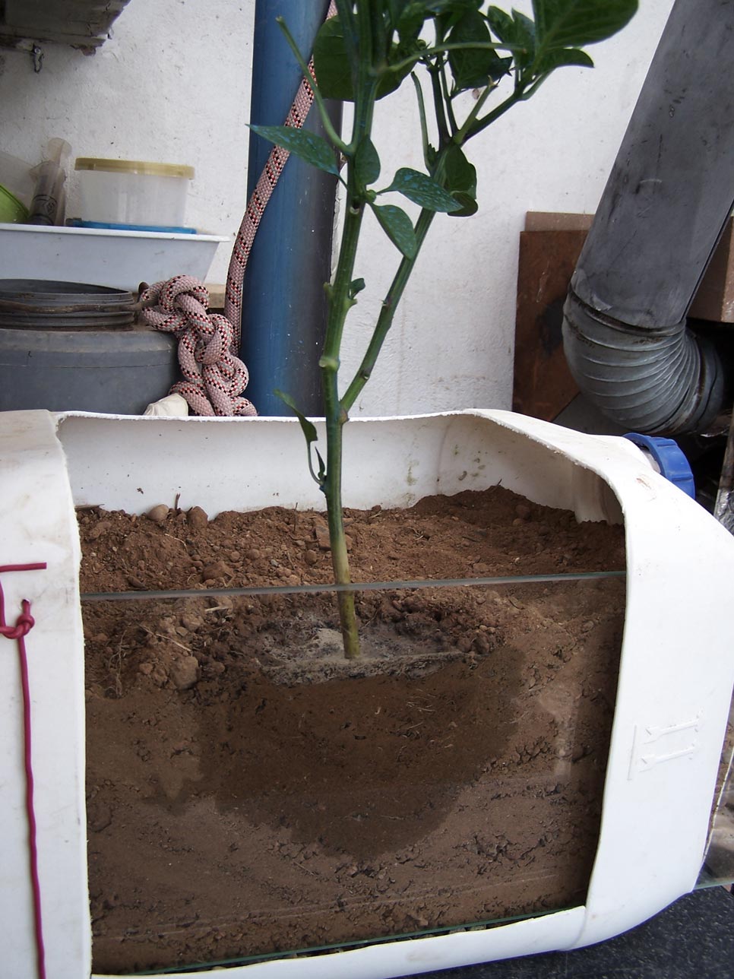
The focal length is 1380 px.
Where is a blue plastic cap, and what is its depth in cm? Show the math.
Pixel: (668, 460)
Edges: (638, 432), (695, 497)
Apparent span = sqrt((695 - 638)**2 + (497 - 432)**2) = 86 px
Real span ~ 5.7 cm
Distance = focal length * real span / apparent span = 1380 * 5.7 / 86 = 91.5 cm
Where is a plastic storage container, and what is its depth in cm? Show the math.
Pixel: (133, 192)
Edges: (79, 187), (186, 194)
Apparent span = sqrt((186 - 79)**2 + (194 - 187)**2) = 107 px
Real span ~ 10.2 cm
Distance = focal length * real span / apparent span = 1380 * 10.2 / 107 = 131.6 cm
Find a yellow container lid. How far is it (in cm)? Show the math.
Pixel: (135, 167)
Edges: (75, 163), (193, 172)
Apparent span = sqrt((193 - 75)**2 + (172 - 163)**2) = 118 px
Real span ~ 11.2 cm
Distance = focal length * real span / apparent span = 1380 * 11.2 / 118 = 131.0 cm
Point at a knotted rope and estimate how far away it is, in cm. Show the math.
Pixel: (199, 346)
Edges: (166, 282), (234, 414)
Apparent span = sqrt((234 - 166)**2 + (414 - 282)**2) = 148 px
Real span ~ 12.1 cm
Distance = focal length * real span / apparent span = 1380 * 12.1 / 148 = 112.8 cm
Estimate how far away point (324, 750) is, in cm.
79.4
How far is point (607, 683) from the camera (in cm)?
82.5
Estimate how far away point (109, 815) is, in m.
0.775
